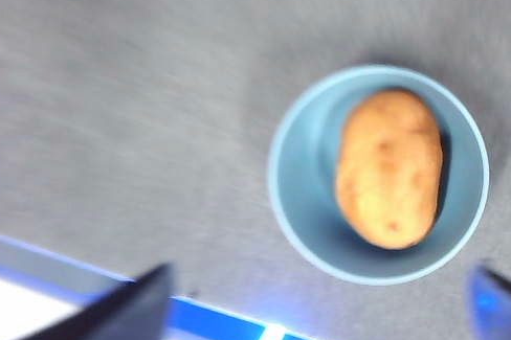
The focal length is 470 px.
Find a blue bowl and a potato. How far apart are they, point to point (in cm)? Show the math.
Blue bowl: pixel (305, 145), depth ≈ 28.9 cm
Potato: pixel (389, 166), depth ≈ 25.5 cm
Difference in the image plane ≈ 4.9 cm
Depth difference = 28.9 − 25.5 = 3.4 cm
Distance = √(difference in the image plane² + depth difference²) = √(4.9² + 3.4²) = 6.0 cm
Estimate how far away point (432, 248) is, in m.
0.28
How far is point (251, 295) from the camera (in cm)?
32.8
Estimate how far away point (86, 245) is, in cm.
33.8
